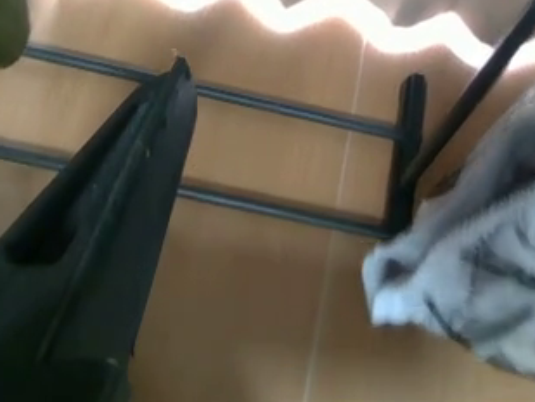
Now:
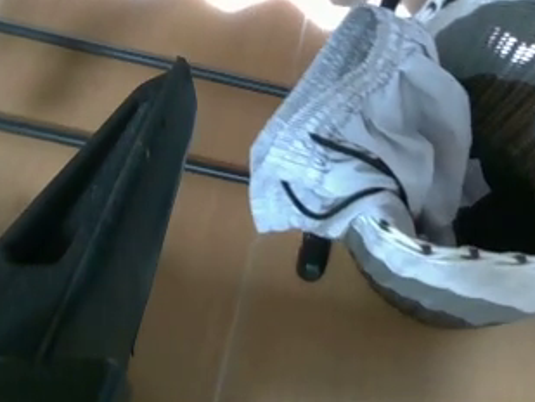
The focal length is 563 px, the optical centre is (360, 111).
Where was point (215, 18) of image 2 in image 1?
[269, 40]
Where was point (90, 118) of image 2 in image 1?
hidden
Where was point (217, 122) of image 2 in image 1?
[281, 156]
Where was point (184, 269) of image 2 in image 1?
[254, 315]
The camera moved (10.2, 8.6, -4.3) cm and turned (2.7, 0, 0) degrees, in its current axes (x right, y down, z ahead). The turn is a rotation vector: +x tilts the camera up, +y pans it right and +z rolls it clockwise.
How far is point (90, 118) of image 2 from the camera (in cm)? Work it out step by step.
Same point in image 1: hidden, so can't triangulate
Depth ≈ 81.5 cm
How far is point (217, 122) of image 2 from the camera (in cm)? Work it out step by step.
Same point in image 1: (281, 156)
Lens distortion: small
With the camera's turn undone = (281, 156) rotated by (-2.7, 0, 0) degrees = (281, 183)
Parallax in x = 281 - 217 = 64 px
Pixels from centre = 281 - 360 = -79 px
Depth = (focal length × move right - pixels from centre × move ahead) / parallax = (563 × 10.2 - (-79) × (-4.3)) / 64 = (5742.6 - 339.7) / 64 = 5402.9 / 64 = 84.4 cm
